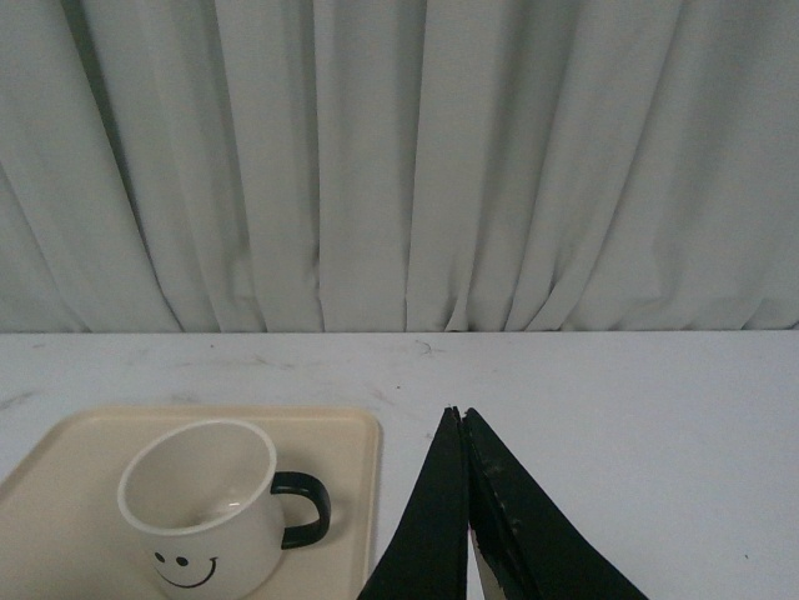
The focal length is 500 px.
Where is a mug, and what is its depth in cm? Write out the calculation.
Pixel: (195, 494)
Edge pixels: (165, 433), (270, 573)
Apparent size = √((270 − 165)² + (573 − 433)²) = 175 px
Physical size ≈ 11.9 cm
Distance = focal length × physical size / apparent size = 500 × 11.9 / 175 = 34.0 cm
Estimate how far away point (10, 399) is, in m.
0.52
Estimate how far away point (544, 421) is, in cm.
49.2
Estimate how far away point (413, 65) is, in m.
0.45
